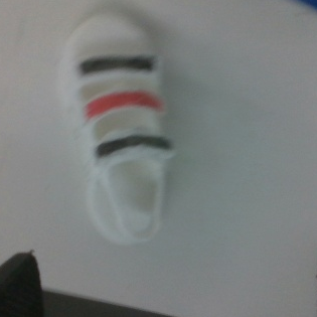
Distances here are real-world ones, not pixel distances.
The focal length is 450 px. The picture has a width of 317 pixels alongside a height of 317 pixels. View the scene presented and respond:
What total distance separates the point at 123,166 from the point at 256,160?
4.08 inches

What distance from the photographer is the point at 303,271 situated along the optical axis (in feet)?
1.037

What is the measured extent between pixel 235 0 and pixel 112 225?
0.155 metres

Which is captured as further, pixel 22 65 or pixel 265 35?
pixel 265 35

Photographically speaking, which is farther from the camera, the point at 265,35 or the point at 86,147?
the point at 265,35

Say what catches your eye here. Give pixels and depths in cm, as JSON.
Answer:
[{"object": "shoe", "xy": [120, 128], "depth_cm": 22.9}]

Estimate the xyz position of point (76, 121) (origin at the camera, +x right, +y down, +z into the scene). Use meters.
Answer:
(-0.046, -0.021, 0.254)

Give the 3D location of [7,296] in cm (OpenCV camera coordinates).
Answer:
(-3.1, 2.8, 9.5)

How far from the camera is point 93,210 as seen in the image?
0.858 ft

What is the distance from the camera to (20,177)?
0.863ft

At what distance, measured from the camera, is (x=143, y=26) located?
26.9 centimetres

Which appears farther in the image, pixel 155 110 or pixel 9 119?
pixel 9 119

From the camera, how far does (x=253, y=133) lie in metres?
0.294

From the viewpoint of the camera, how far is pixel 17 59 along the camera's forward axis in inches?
10.05

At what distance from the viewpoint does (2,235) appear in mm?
266

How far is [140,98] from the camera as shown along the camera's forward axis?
23.5 centimetres

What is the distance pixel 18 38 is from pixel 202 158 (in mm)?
128

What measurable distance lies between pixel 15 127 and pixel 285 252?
0.635 ft
